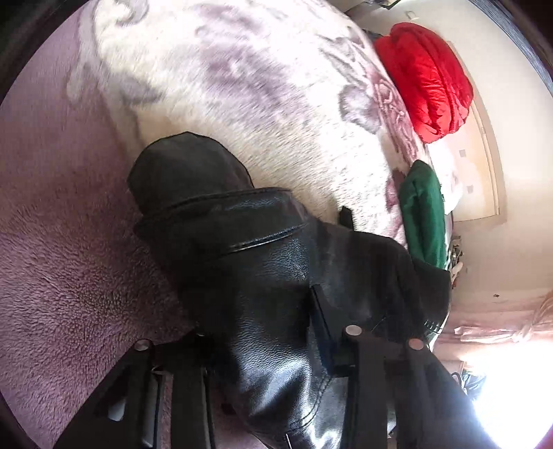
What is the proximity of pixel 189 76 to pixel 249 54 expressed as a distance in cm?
9.2

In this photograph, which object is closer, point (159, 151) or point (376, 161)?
point (159, 151)

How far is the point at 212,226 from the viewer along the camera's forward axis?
9.5 centimetres

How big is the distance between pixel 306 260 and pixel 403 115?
2.584ft

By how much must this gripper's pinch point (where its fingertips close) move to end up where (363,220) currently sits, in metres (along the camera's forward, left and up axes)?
(0.140, -0.109, 0.054)

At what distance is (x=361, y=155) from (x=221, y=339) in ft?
0.999

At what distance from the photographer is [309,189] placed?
0.689 ft

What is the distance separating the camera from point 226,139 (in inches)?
6.08

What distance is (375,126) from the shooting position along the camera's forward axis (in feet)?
1.180

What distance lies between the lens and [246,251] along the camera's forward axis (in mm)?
101

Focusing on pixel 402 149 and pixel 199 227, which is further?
pixel 402 149

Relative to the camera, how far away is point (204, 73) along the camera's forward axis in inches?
5.51

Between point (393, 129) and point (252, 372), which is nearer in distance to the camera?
point (252, 372)

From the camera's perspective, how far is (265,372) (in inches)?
3.67

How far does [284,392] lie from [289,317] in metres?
0.047

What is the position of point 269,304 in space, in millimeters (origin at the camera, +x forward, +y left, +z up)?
(104, 7, -35)

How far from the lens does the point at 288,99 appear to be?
0.204 metres

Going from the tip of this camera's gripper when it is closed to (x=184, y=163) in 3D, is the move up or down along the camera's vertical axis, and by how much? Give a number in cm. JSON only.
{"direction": "up", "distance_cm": 7.6}

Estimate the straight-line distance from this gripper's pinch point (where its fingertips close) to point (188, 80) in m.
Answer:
0.184

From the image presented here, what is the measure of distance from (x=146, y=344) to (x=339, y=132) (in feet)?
0.992

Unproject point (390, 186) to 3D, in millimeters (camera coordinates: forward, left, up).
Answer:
(354, -202, 91)

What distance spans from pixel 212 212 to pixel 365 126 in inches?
13.44

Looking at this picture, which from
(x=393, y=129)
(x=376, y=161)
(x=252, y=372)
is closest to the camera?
(x=252, y=372)

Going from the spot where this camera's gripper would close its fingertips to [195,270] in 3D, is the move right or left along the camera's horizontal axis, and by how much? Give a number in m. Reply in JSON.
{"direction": "left", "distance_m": 0.042}

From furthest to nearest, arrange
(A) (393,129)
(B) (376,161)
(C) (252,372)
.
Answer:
(A) (393,129), (B) (376,161), (C) (252,372)

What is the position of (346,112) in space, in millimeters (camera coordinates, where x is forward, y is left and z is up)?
(286, -101, 195)

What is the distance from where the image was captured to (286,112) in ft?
0.656
